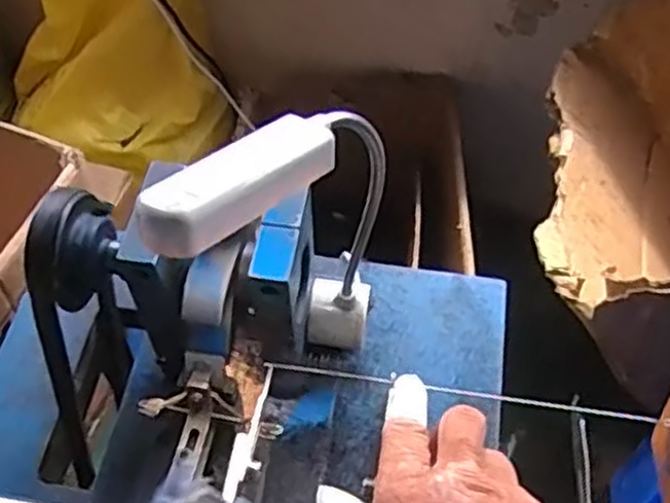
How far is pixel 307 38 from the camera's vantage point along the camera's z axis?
112.2cm

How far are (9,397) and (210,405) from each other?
182 millimetres

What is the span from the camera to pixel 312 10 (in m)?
1.10

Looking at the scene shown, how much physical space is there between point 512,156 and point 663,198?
0.27 meters

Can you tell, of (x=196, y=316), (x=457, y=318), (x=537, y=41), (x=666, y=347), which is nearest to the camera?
(x=196, y=316)

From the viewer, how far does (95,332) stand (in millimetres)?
520

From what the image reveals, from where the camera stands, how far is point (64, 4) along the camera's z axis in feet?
3.36

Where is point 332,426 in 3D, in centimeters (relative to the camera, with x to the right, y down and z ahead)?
(-0.2, 10.4, 46.1)

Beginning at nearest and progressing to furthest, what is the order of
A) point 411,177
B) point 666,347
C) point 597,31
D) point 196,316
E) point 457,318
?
point 196,316
point 457,318
point 666,347
point 597,31
point 411,177

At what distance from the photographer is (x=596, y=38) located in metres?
0.92

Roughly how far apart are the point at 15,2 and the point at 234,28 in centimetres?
33.8

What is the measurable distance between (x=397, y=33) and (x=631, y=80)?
316 millimetres

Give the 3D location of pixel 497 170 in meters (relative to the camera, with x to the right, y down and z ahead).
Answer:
(0.258, -0.129, 1.247)

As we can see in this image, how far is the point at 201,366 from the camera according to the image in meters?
0.39

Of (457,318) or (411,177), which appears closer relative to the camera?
(457,318)

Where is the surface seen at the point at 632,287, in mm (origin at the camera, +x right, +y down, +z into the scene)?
(256, 31, 679)

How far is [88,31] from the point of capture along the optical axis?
41.73 inches

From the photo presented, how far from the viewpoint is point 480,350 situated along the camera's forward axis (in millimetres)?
508

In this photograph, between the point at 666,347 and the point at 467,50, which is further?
the point at 467,50

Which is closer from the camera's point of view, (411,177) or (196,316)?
(196,316)

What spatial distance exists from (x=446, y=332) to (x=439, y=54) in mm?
677

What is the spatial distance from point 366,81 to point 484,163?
0.25 m

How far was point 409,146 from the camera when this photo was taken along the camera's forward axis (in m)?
1.17
